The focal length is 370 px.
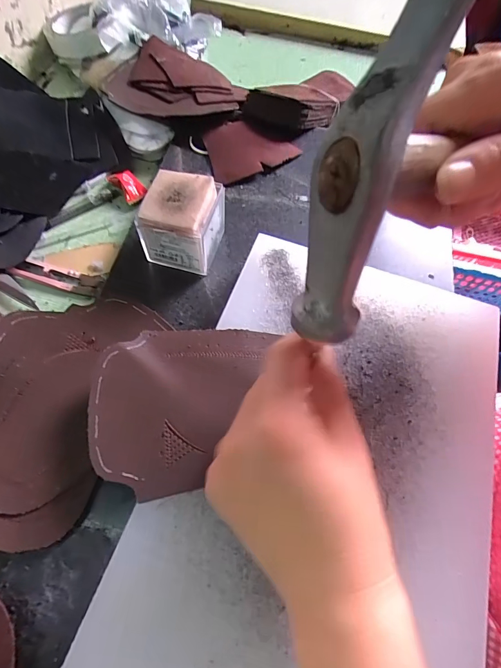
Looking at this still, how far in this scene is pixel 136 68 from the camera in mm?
414

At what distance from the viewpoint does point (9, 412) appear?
245 millimetres

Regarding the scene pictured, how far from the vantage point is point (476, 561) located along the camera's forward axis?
205 millimetres

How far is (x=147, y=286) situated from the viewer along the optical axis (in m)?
0.313

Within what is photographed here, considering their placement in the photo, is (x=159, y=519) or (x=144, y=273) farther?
(x=144, y=273)

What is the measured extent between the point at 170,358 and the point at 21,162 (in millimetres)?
292

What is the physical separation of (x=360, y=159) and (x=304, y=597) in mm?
167

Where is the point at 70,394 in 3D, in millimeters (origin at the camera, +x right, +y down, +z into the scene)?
(-124, 41, 251)

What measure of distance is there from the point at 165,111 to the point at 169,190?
6.33 inches

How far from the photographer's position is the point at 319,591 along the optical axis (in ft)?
0.483

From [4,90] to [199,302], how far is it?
0.332 meters

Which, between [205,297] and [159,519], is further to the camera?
[205,297]

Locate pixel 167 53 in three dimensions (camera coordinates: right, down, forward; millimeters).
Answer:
(-97, -329, 428)

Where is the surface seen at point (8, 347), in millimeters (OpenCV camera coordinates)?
(-174, 10, 263)

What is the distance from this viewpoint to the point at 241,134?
1.276 feet

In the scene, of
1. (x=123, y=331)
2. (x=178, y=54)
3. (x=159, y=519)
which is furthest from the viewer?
(x=178, y=54)

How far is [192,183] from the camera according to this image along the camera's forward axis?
0.282 m

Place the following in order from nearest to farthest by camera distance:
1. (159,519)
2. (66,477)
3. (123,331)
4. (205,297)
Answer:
(159,519), (66,477), (123,331), (205,297)

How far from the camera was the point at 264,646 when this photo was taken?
183 mm

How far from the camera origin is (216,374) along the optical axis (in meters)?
0.244

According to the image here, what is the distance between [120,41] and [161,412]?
1.502ft

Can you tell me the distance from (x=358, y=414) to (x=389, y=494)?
50 mm

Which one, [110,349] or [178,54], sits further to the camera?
[178,54]
